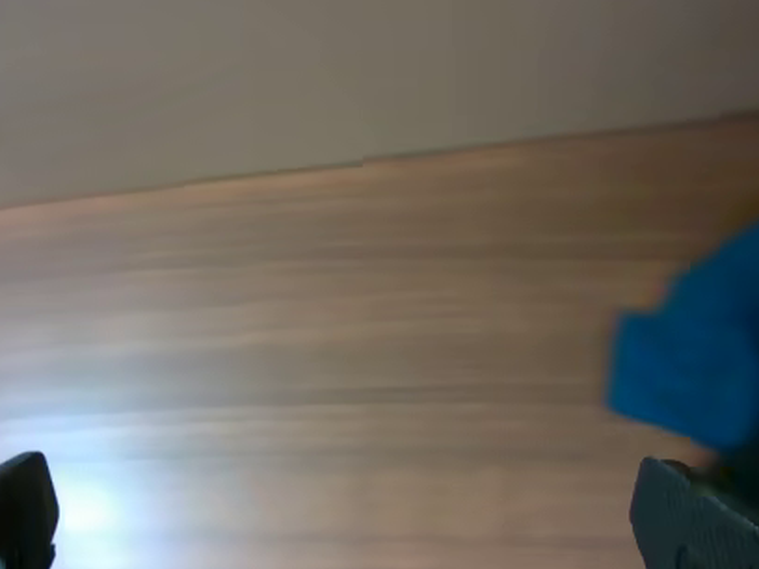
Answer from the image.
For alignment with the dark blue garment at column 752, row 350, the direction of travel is right.
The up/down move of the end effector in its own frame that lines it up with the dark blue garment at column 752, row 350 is 15.8 cm down.
